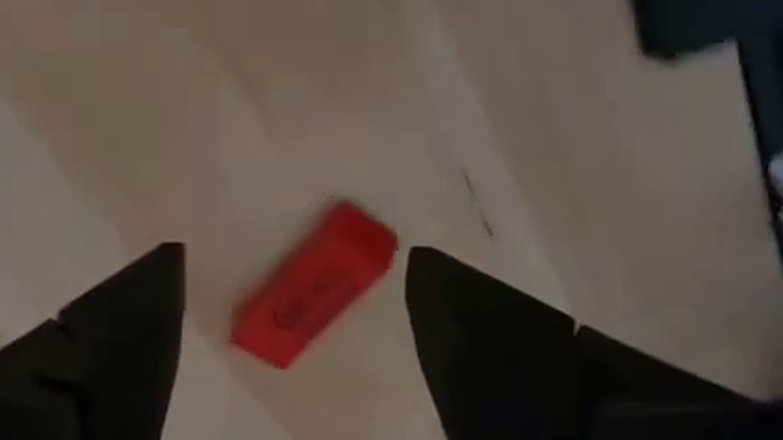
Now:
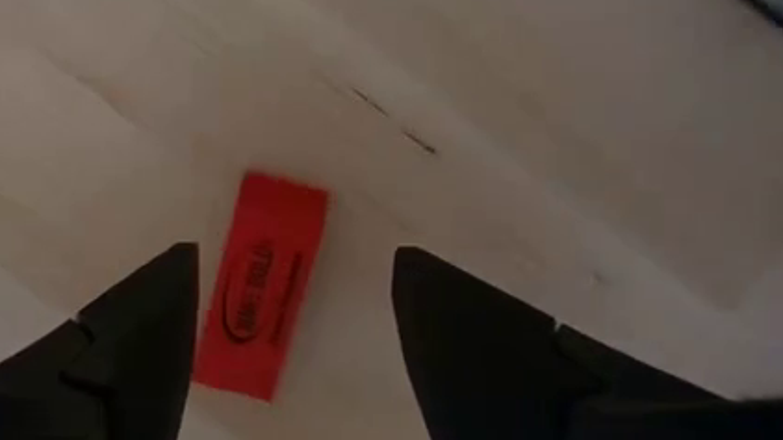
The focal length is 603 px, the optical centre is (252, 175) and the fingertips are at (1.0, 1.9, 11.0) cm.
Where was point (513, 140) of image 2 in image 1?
[553, 248]
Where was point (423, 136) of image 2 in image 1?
[492, 222]
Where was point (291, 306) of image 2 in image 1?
[335, 313]
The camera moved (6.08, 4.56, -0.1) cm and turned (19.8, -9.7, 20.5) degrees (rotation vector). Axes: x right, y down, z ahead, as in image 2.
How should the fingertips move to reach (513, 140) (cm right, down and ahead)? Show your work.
In image 1: (553, 248)
Lens distortion: small
With the camera's turn undone = (553, 248) rotated by (-19.8, 9.7, -20.5) degrees = (773, 336)
Parallax in x = 773 - 513 = 260 px
Pixels from centre = 773 - 252 = 521 px
Depth = (focal length × move right - pixels from centre × move ahead) / parallax = (603 × 6.08 - 521 × (-0.1)) / 260 = (3666.24 - (-52.1)) / 260 = 3718.34 / 260 = 14.3 cm
Right of the camera = (x - centre x) × depth / focal length = (513 - 252) × 14.3 / 603 = 6.2 cm
Down from the camera = (y - centre y) × depth / focal length = (140 - 175) × 14.3 / 603 = -0.8 cm
Offset = (right, down, depth) - fingertips = (6.2, -0.8, 14.3) - (1.0, 1.9, 11.0) = (5.2, -2.7, 3.3) cm
If I closed now, would that point be between the fingertips? no
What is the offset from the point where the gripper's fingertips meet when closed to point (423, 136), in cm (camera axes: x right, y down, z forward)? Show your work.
In image 1: (492, 222)
Lens distortion: small
With the camera's turn undone = (492, 222) rotated by (-19.8, 9.7, -20.5) degrees = (683, 330)
Parallax in x = 683 - 423 = 260 px
Pixels from centre = 683 - 252 = 431 px
Depth = (focal length × move right - pixels from centre × move ahead) / parallax = (603 × 6.08 - 431 × (-0.1)) / 260 = (3666.24 - (-43.1)) / 260 = 3709.34 / 260 = 14.3 cm
Right of the camera = (x - centre x) × depth / focal length = (423 - 252) × 14.3 / 603 = 4.1 cm
Down from the camera = (y - centre y) × depth / focal length = (136 - 175) × 14.3 / 603 = -0.9 cm
Offset = (right, down, depth) - fingertips = (4.1, -0.9, 14.3) - (1.0, 1.9, 11.0) = (3.1, -2.8, 3.3) cm
If I closed now, would that point be between the fingertips? no
